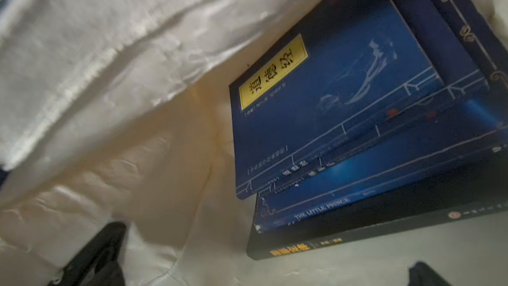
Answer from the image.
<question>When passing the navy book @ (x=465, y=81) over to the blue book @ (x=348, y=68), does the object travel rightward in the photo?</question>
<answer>No.</answer>
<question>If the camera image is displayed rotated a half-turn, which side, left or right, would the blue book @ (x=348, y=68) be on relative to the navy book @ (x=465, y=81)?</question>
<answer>Right.</answer>
